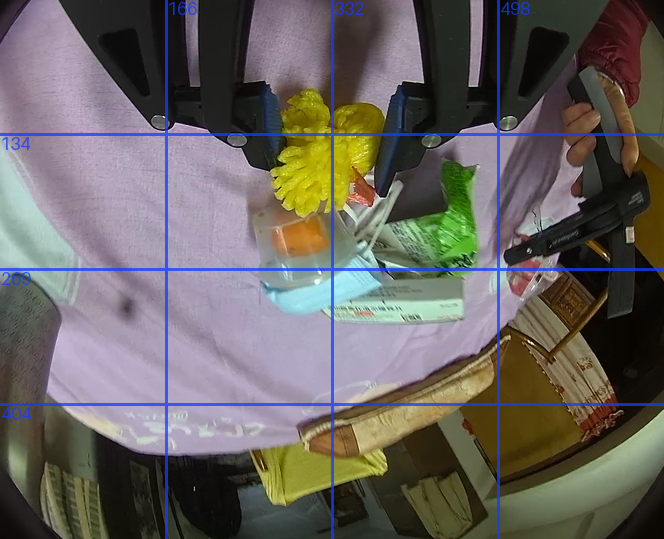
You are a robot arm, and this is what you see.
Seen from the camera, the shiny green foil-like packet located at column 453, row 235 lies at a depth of 13.7 centimeters.
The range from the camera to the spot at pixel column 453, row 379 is 54.0 centimeters.
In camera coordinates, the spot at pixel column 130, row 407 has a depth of 24.5 centimeters.
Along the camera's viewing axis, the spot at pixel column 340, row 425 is 48.0 centimeters out.
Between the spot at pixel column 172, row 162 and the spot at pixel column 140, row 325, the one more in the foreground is the spot at pixel column 172, row 162.
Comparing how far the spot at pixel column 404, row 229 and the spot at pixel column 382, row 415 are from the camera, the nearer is the spot at pixel column 404, row 229.
